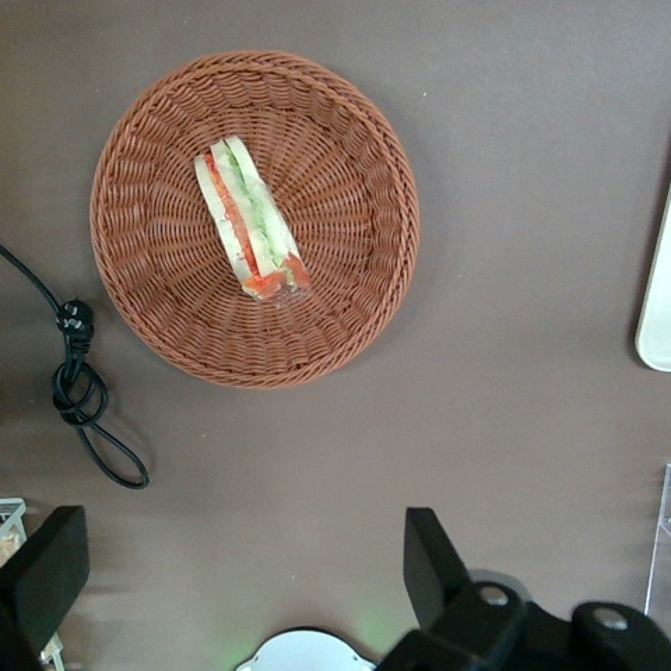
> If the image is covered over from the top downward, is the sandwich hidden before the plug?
yes
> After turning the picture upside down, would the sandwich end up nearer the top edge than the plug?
no
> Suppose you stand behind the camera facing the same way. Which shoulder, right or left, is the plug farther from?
right
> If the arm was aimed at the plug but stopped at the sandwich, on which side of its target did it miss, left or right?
right
